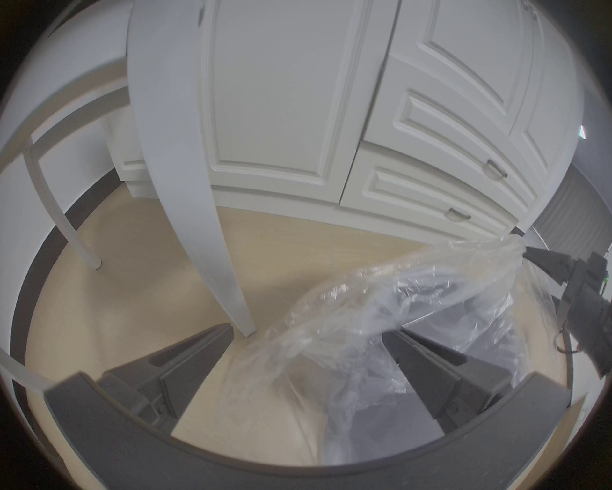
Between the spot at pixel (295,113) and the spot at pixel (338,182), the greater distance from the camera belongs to the spot at pixel (338,182).
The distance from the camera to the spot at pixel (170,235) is 38 centimeters.
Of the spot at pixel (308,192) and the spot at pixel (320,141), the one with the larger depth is the spot at pixel (308,192).
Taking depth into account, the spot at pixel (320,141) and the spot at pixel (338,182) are 11 centimeters apart.
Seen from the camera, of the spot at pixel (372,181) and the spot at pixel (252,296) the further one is the spot at pixel (372,181).
